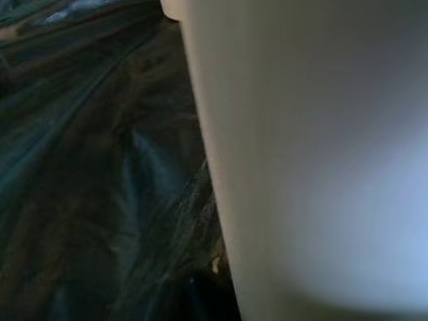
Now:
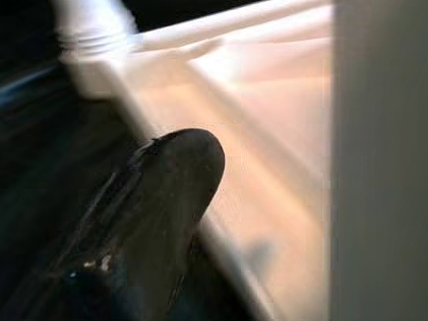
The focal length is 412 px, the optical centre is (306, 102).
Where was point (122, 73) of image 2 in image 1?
out of view
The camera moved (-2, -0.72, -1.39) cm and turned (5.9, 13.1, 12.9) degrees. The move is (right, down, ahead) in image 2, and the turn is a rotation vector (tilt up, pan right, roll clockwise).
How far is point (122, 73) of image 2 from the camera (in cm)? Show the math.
In image 1: out of view, so can't triangulate
Depth by eye ≈ 28.6 cm
